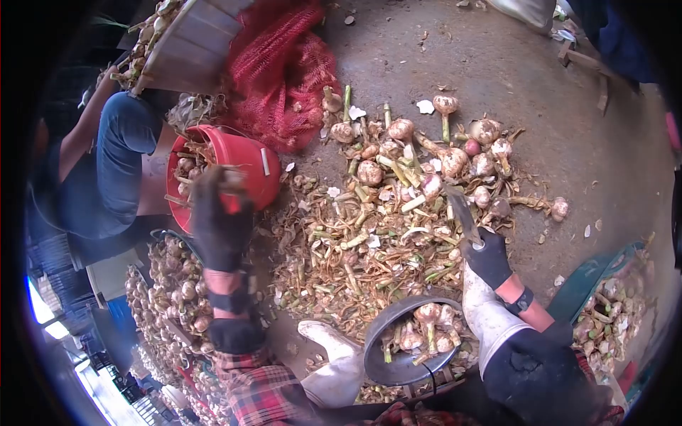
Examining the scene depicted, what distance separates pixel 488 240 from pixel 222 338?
0.441 metres

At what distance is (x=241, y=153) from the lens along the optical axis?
0.405 m

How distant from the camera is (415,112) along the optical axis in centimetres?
45.4

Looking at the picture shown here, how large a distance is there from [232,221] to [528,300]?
453 mm

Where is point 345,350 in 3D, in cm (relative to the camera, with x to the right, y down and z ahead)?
(-3.0, 36.0, 52.5)

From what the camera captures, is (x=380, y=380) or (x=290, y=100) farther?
(x=290, y=100)

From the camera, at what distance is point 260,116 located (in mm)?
442

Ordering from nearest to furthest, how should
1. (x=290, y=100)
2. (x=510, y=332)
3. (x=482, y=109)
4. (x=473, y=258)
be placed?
(x=510, y=332) < (x=473, y=258) < (x=482, y=109) < (x=290, y=100)

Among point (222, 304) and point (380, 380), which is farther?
point (380, 380)

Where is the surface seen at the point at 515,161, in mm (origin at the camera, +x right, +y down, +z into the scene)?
(377, -139, 405)

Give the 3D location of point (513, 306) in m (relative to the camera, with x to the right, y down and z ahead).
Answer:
(0.264, 0.145, 0.274)

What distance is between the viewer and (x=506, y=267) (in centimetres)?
30.3

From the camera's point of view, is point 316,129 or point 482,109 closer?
point 482,109

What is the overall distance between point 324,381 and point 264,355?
228 millimetres

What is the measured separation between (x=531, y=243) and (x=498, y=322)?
0.299 meters

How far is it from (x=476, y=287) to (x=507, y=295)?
119 mm

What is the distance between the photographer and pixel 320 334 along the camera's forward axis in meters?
0.554

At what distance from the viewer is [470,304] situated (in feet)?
1.300

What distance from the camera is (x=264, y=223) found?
0.609 m

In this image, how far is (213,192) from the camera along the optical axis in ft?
0.705

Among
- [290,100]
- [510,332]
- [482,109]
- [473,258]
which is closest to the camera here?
[510,332]

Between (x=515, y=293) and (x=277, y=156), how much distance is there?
0.631 meters

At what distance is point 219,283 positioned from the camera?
0.780 feet
